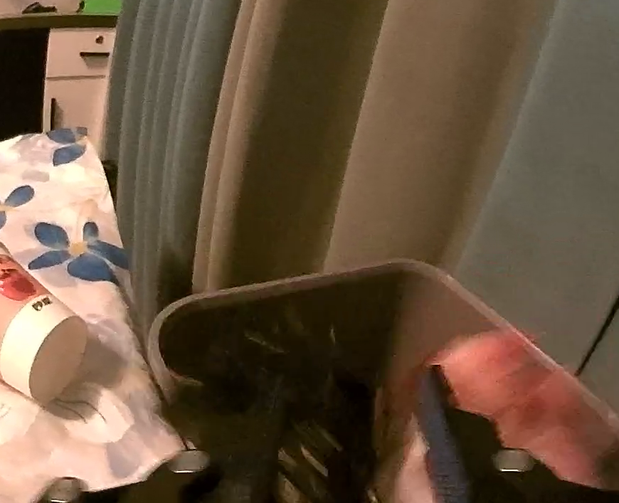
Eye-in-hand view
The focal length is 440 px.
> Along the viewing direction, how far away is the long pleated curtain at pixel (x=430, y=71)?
29.2 centimeters
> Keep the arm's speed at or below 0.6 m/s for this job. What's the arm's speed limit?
The arm's speed limit is 0.6 m/s.
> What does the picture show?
A gripper's view over an open bin holding something pinkish-red, next to a white cloth with blue flowers and a white cylindrical item, in front of blue and beige curtains.
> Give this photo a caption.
An open bin beside a flowered cloth, with curtains behind.
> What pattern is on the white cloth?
Floral
